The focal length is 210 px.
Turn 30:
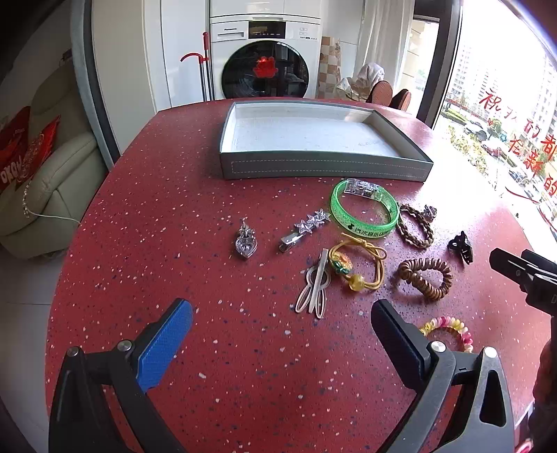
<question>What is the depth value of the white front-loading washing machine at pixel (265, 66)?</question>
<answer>The depth is 91.6 cm.</answer>
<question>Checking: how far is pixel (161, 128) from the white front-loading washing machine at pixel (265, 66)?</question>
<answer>It comes to 88.3 cm.</answer>
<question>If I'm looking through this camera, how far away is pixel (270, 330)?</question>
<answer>Its depth is about 14.4 cm.</answer>
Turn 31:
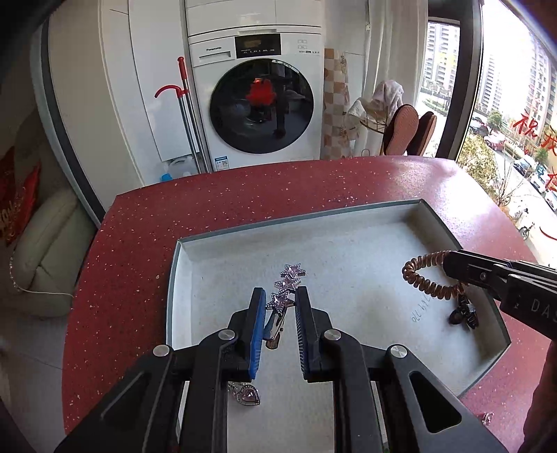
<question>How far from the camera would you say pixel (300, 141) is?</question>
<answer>That's 105.2 cm.</answer>
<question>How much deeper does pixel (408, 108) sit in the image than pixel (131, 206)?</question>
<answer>Around 25.3 cm, I think.</answer>
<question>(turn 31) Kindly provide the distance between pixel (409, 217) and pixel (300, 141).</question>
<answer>The distance is about 94.6 cm.</answer>
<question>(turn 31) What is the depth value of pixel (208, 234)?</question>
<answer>20.0 cm or so.</answer>
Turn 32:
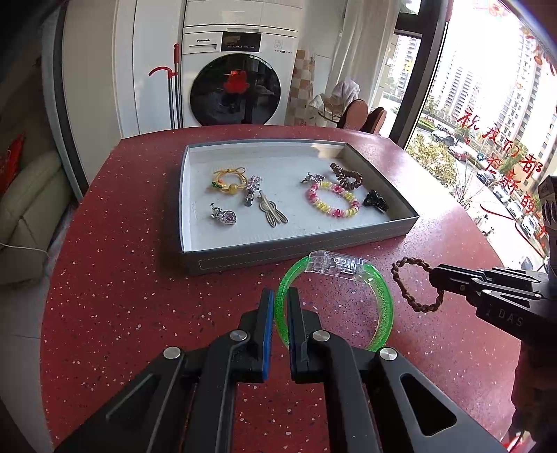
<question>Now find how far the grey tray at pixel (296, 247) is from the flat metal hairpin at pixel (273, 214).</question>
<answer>About 6.4 cm, straight-line.</answer>
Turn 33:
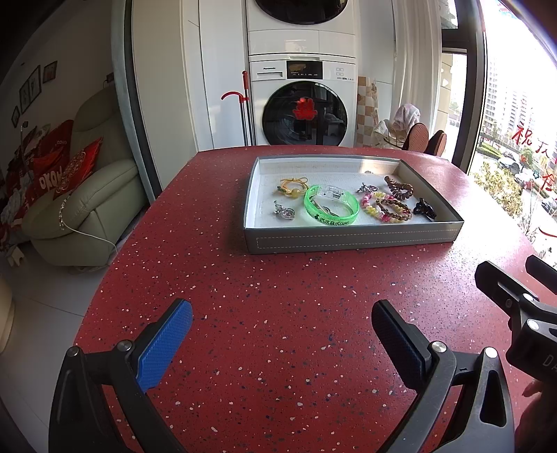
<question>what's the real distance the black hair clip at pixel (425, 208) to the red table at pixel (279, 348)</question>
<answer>Straight line: 27.6 cm.</answer>
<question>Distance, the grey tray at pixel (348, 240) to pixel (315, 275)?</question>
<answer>~5.4 cm</answer>
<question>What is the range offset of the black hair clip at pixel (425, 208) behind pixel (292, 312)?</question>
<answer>Approximately 8.4 cm.</answer>
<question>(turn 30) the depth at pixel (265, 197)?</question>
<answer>Its depth is about 24.2 cm.</answer>
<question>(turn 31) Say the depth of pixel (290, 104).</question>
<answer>Roughly 87.6 cm from the viewpoint.</answer>
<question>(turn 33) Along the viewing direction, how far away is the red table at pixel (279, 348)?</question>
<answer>The camera is 15.6 cm from the red table at pixel (279, 348).</answer>
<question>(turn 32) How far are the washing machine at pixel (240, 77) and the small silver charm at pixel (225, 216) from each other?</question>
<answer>Just about 102.9 cm.</answer>
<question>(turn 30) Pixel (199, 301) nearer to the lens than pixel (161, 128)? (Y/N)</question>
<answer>Y</answer>
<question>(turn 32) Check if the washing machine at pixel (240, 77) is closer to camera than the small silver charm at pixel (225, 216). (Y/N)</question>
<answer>N</answer>
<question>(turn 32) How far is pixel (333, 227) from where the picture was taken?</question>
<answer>Estimated at 25.4 cm.</answer>
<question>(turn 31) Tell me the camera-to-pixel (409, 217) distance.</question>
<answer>Roughly 24.1 cm from the viewpoint.</answer>
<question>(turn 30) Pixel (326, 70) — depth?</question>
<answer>Maybe 103.3 cm.</answer>
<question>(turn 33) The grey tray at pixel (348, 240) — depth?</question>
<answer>I'd say 22.5 cm.</answer>
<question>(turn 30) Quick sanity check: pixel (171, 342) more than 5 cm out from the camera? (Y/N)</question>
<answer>Y</answer>
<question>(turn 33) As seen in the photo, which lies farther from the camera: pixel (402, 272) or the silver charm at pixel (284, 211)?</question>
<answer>The silver charm at pixel (284, 211) is deeper.</answer>
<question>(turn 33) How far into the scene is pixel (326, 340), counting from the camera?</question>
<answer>I'd estimate 15.9 cm.</answer>
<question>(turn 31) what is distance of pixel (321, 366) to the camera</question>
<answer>6.4 cm.</answer>
